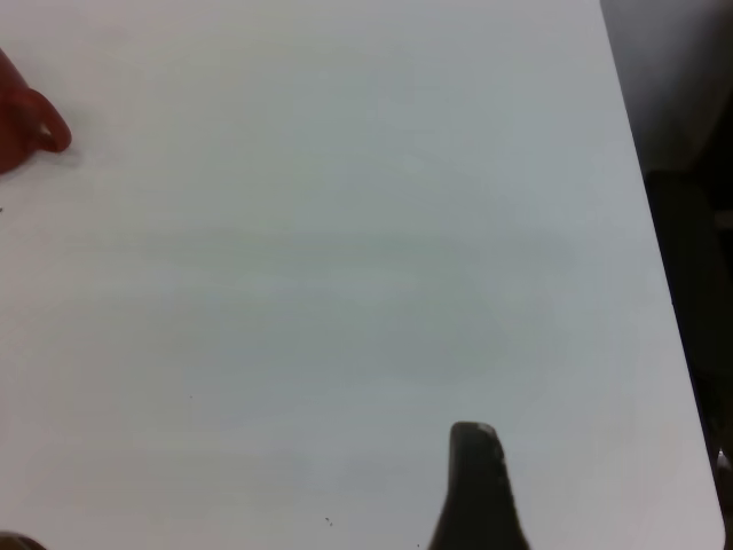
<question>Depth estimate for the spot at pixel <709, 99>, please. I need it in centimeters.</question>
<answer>117.3 centimeters</answer>
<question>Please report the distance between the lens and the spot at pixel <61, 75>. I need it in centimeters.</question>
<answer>62.3 centimeters</answer>
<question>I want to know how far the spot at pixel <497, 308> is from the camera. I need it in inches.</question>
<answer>20.3 inches</answer>
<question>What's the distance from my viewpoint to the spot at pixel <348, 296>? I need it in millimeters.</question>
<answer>520 millimeters</answer>
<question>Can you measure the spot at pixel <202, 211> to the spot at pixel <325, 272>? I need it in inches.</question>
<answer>4.5 inches</answer>
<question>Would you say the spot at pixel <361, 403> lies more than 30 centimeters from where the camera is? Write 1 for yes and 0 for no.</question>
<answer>1</answer>
